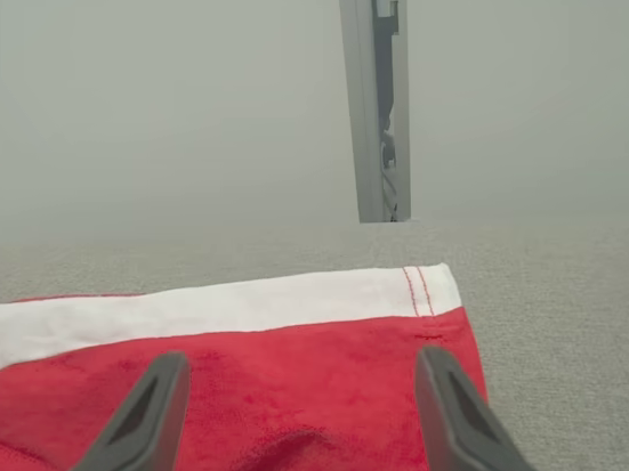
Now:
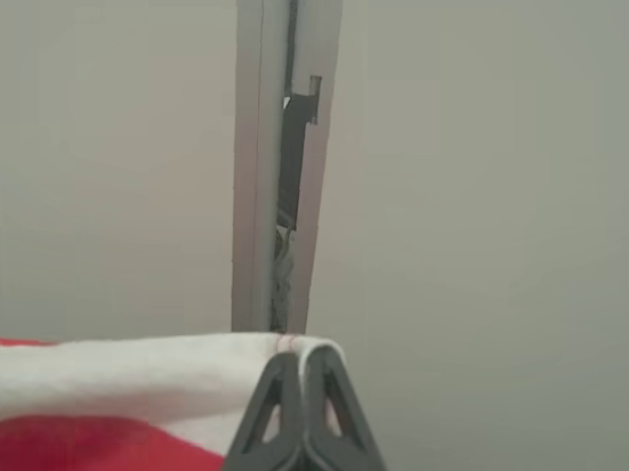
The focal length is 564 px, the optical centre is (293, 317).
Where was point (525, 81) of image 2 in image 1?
out of view
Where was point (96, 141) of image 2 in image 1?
[251, 82]
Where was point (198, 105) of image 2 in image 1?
[316, 41]
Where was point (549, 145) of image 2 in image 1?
[558, 12]
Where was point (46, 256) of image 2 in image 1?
[224, 172]
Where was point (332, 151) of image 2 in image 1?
[411, 51]
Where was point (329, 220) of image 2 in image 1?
[415, 101]
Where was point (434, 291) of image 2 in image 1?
[497, 135]
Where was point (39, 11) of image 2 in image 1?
[204, 3]
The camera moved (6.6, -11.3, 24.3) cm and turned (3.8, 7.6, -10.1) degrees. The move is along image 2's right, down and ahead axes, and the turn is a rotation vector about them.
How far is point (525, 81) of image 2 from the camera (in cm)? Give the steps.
Same point in image 1: out of view, so can't triangulate
Estimated depth ≈ 38.8 cm
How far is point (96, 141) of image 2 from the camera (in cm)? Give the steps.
Same point in image 1: (251, 82)
Lens distortion: small
Without the rotation = (251, 82) rotated by (-3.8, -7.6, 10.1) degrees = (216, 112)
Shift in x = 216 - 96 = 120 px
Pixels from centre = 216 - 293 = -77 px
Depth = (focal length · move right - pixels from centre · move ahead) / shift = (564 · 6.6 - (-77) · 24.3) / 120 = (3722.4 - (-1871.1)) / 120 = 5593.5 / 120 = 46.6 cm
